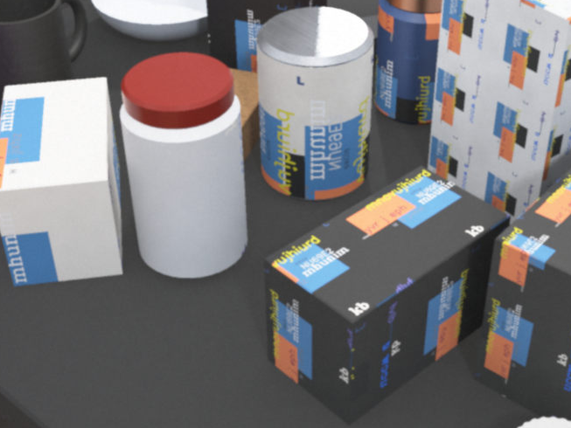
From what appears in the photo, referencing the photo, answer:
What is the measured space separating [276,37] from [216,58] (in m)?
0.161

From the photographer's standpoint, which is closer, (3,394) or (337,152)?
(3,394)

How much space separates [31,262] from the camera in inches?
23.49

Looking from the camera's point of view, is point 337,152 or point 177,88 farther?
point 337,152

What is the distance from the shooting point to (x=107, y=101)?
64.2cm

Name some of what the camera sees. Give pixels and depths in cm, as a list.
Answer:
- can [315,102]: 61.5 cm
- bowl [155,12]: 88.1 cm
- box [58,182]: 56.6 cm

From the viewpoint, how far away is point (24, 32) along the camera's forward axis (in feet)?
2.286

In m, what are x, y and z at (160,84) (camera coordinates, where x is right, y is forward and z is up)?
(-0.069, 0.550, 0.072)

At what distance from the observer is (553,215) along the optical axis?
1.610 ft

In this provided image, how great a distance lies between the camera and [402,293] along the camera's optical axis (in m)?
0.490

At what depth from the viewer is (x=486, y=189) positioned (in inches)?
25.58

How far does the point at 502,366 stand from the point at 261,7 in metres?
0.339

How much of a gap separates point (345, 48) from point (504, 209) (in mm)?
148

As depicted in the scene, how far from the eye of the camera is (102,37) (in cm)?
85.6

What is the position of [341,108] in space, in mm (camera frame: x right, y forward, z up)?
(35, 622, 66)

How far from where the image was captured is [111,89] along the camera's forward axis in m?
0.787

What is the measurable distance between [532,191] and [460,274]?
0.119 m
